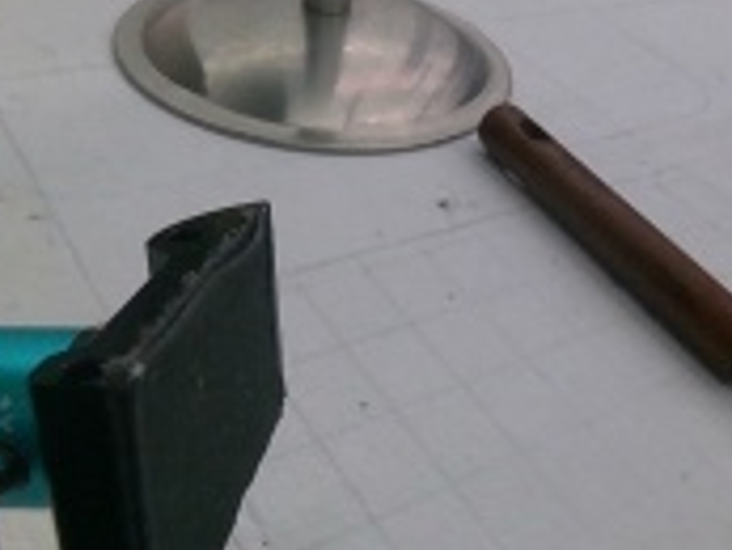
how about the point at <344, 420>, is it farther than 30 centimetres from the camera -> no
